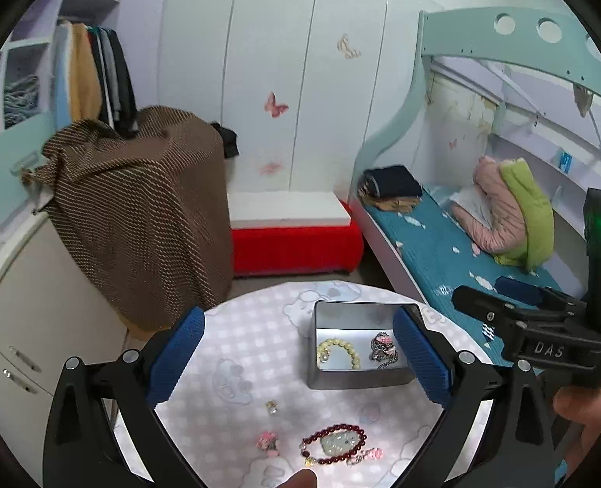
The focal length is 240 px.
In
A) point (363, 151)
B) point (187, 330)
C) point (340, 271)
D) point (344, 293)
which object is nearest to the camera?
point (187, 330)

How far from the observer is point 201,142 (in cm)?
67.1

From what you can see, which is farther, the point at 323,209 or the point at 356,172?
the point at 356,172

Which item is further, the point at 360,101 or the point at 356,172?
the point at 356,172

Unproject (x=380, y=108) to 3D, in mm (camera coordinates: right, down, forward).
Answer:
(455, -762, 1130)

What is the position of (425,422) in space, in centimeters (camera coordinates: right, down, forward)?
(16.1, 23.1, 21.0)

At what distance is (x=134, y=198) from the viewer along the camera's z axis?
46.1 cm

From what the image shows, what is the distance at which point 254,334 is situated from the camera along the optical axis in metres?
0.311

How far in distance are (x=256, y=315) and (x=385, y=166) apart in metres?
1.312

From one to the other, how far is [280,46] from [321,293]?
1.150m

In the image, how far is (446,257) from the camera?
3.108 ft

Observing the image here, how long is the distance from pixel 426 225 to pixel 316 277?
68.6 cm

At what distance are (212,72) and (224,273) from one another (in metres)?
0.964

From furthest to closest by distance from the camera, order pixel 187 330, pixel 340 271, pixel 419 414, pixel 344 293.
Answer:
pixel 340 271 > pixel 344 293 > pixel 419 414 > pixel 187 330

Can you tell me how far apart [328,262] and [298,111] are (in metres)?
0.825

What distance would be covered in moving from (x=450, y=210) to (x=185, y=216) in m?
1.414

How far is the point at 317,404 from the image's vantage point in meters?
0.238

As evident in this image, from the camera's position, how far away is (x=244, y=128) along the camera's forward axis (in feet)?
3.611

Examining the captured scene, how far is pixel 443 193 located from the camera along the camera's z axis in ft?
4.491

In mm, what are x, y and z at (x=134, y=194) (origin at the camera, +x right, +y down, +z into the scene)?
(-394, -117, 456)

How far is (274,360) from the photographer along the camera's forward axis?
28.3cm

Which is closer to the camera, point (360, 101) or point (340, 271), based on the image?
point (360, 101)

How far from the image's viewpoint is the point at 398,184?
1.177 m
